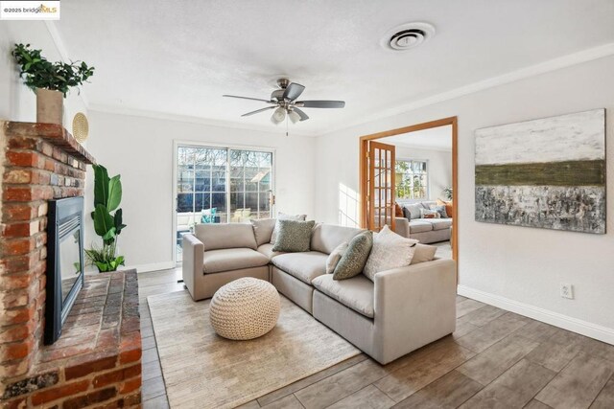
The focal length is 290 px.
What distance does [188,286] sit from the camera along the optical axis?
3.48 metres

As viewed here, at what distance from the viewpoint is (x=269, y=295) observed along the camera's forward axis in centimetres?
247

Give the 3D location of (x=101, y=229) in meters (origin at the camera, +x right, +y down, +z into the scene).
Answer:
(-2.51, 0.30, 3.50)

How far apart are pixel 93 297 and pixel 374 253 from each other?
219 centimetres

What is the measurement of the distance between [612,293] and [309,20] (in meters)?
3.30

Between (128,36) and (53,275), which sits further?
(128,36)

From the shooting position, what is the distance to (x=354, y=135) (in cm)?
515

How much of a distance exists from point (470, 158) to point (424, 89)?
1003 millimetres

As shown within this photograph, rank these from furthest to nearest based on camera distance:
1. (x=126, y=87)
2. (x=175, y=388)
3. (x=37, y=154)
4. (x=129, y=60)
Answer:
(x=126, y=87) → (x=129, y=60) → (x=175, y=388) → (x=37, y=154)

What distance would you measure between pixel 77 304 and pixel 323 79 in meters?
2.96

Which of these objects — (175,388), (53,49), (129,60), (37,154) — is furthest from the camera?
(129,60)

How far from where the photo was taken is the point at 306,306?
2.92m

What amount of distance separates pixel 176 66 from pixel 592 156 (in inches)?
154

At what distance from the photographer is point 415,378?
1913 millimetres

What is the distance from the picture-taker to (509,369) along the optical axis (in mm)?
2025

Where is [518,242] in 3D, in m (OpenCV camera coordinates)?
(2.19, 0.40, 2.97)

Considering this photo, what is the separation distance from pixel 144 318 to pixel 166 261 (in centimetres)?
194

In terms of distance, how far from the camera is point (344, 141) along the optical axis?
539cm

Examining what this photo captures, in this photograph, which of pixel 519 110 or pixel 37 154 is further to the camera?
pixel 519 110

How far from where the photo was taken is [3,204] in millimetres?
1253

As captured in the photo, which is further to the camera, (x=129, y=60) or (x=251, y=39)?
(x=129, y=60)

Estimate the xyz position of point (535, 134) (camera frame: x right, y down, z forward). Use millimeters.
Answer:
(2224, -681, 2793)

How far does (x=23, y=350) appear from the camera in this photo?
4.10 ft
